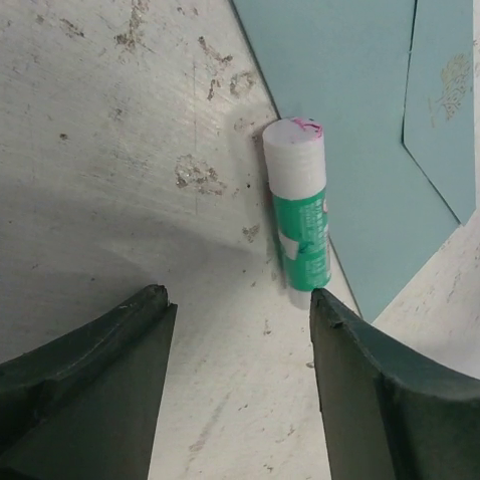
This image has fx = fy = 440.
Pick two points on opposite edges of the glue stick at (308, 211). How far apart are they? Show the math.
Real span ≈ 1.9 cm
Opposite edges: (276, 215), (326, 210)
Span in pixels = √((326 − 276)² + (215 − 210)²) = 50 px
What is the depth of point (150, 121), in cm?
12.2
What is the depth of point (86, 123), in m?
0.111
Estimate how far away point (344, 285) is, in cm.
23.0
